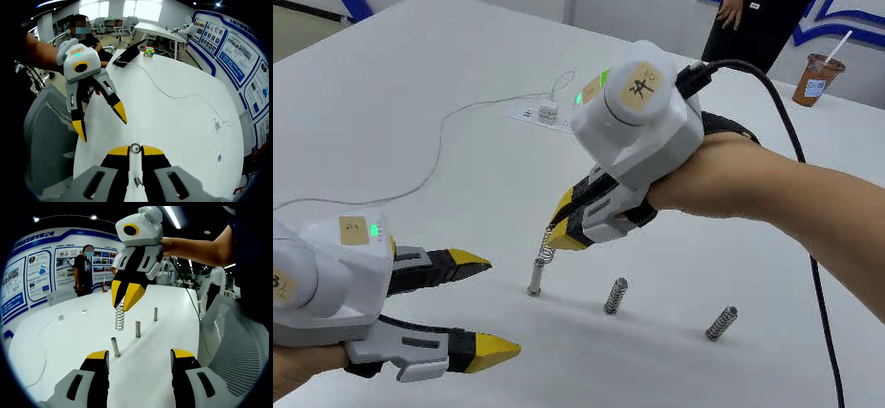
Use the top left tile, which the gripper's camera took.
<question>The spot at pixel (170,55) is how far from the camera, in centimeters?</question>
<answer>204 centimeters, roughly.</answer>
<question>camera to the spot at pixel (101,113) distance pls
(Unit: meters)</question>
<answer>0.27 meters or so.</answer>
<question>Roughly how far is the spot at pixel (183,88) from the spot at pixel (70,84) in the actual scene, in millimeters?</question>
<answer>Estimated: 453 millimeters.</answer>
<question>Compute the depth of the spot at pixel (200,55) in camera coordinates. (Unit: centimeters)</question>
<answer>Roughly 218 centimeters from the viewpoint.</answer>
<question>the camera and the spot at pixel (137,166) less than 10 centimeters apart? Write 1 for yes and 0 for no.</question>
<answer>0</answer>
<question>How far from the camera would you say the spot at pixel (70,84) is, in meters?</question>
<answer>Close to 0.14 meters.</answer>
